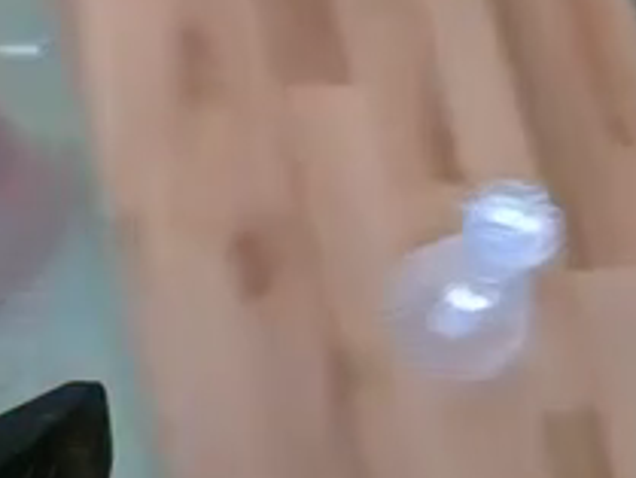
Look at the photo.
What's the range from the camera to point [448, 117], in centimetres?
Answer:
52.6 centimetres
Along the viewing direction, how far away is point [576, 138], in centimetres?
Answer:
53.1 centimetres
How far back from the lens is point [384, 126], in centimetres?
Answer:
51.8 centimetres
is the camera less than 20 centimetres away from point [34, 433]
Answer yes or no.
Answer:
yes
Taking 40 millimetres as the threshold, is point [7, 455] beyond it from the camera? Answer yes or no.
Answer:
yes
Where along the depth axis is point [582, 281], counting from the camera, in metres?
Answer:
0.489 metres
